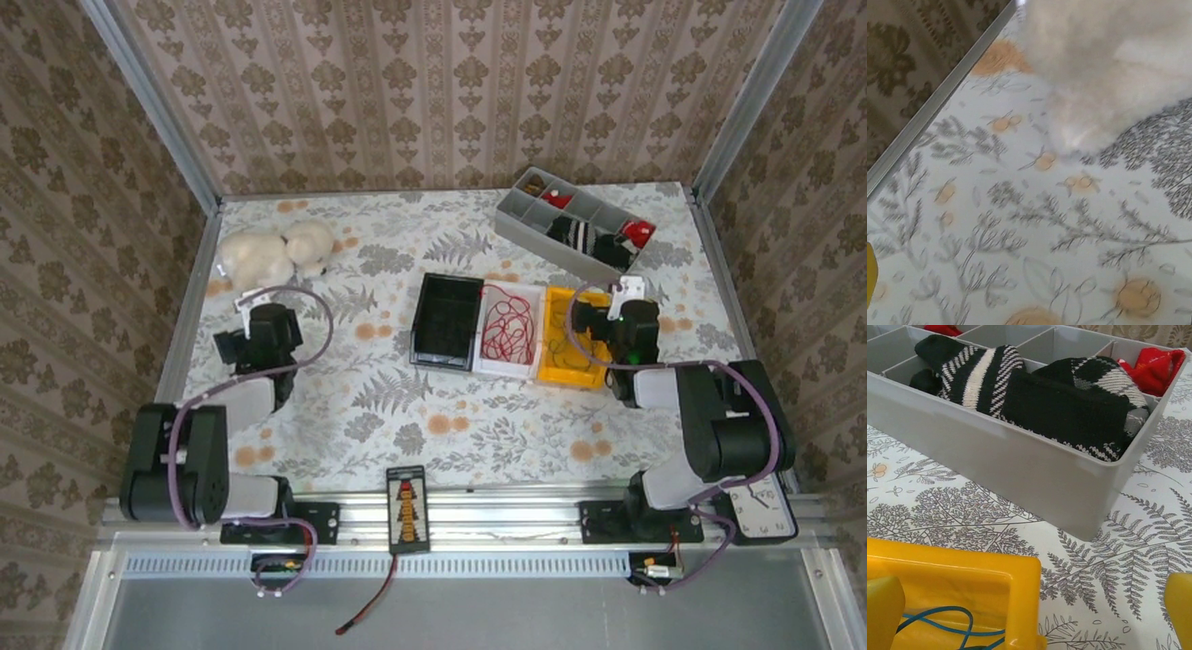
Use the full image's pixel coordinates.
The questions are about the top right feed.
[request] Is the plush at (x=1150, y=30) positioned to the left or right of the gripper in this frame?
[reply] right
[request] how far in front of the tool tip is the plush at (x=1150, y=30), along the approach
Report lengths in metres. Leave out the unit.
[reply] 0.085
